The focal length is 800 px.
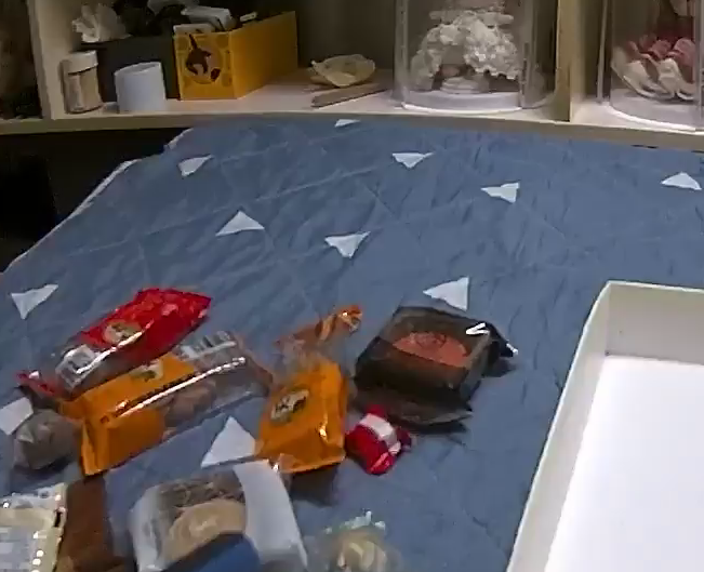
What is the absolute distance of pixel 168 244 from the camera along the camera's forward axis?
654 millimetres

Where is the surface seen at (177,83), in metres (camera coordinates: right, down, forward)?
(-0.239, -0.269, 1.038)

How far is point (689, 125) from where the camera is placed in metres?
0.769

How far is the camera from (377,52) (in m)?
1.138

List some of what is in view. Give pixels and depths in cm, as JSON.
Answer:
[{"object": "blue quilt", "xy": [307, 211], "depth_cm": 68.3}]

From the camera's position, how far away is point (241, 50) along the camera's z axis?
1007 mm

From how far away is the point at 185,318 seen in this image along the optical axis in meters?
0.541

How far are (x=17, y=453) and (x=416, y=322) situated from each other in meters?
0.258

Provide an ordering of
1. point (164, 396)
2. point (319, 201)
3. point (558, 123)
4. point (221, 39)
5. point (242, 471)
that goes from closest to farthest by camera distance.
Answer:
1. point (242, 471)
2. point (164, 396)
3. point (319, 201)
4. point (558, 123)
5. point (221, 39)

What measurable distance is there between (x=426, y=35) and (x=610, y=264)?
0.404 metres

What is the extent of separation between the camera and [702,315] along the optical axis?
0.462 metres

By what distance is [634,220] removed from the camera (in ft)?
2.058

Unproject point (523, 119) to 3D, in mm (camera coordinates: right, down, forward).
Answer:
(174, -176, 816)

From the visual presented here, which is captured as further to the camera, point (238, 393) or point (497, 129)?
point (497, 129)

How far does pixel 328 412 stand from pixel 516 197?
1.075 ft

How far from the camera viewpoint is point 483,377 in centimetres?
49.3

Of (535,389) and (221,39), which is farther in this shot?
(221,39)

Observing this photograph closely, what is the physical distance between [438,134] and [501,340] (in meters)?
0.371
